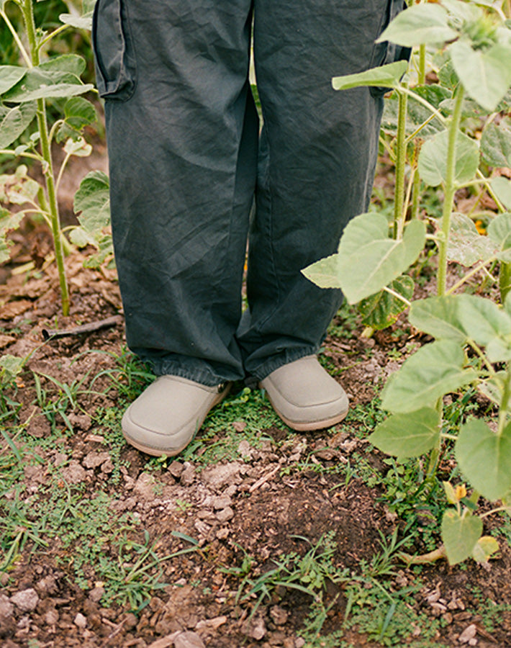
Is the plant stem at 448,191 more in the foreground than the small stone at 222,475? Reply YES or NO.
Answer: YES
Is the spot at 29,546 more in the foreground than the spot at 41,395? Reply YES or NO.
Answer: YES
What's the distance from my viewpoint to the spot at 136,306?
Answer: 1.30 m
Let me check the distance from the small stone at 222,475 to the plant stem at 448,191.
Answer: 0.49 m
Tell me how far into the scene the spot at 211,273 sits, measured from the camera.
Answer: 1.29 m
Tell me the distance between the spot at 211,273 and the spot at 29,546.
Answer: 0.41 m
